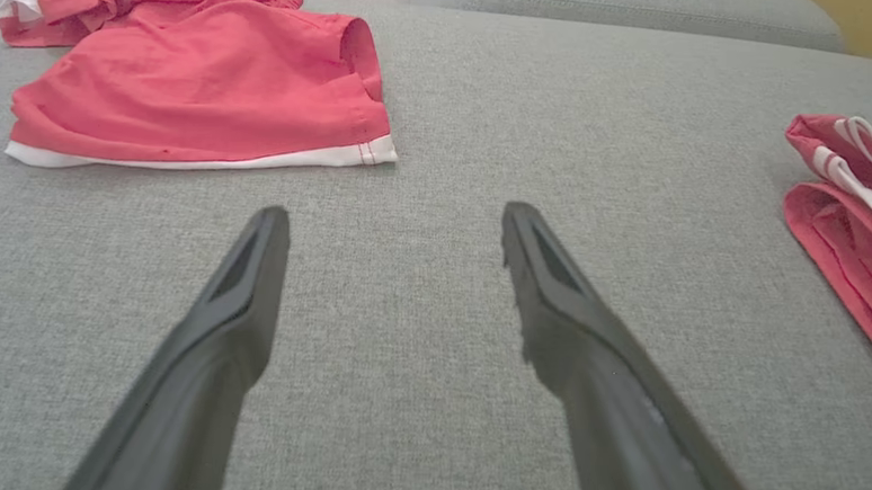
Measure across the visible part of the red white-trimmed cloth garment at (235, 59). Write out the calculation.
True span ≈ 17.6 cm
Opposite edges: (54, 64), (375, 56)
Span in the image = sqrt((375 - 54)^2 + (64 - 56)^2) = 321 px
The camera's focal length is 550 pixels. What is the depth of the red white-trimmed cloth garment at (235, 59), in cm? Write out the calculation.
Distance = focal length * true span / span in the image = 550 * 17.6 / 321 = 30.2 cm
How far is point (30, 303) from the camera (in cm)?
20.3
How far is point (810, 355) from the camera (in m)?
0.21
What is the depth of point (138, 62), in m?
0.29
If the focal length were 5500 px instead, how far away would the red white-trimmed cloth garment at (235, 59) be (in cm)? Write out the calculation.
Distance = focal length * true span / span in the image = 5500 * 17.6 / 321 = 301.6 cm
